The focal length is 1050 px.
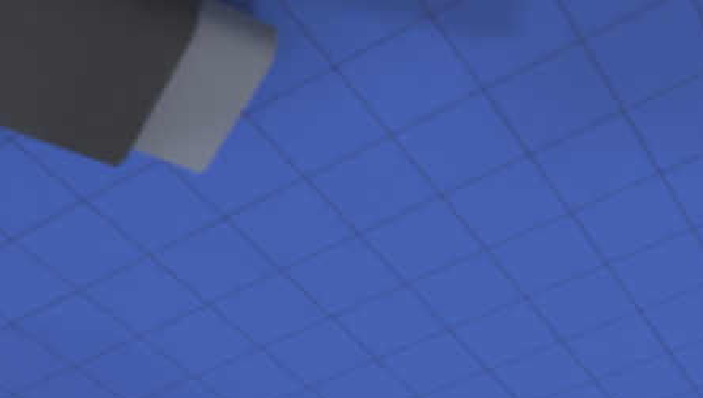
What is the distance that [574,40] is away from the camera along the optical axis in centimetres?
13.6

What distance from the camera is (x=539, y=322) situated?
177 mm

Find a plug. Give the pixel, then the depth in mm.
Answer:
[97, 42], 118 mm

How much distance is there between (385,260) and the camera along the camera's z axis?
164mm

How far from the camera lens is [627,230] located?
162mm

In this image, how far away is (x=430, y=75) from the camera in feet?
0.455

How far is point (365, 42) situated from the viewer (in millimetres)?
134

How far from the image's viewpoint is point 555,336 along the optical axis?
0.180 metres
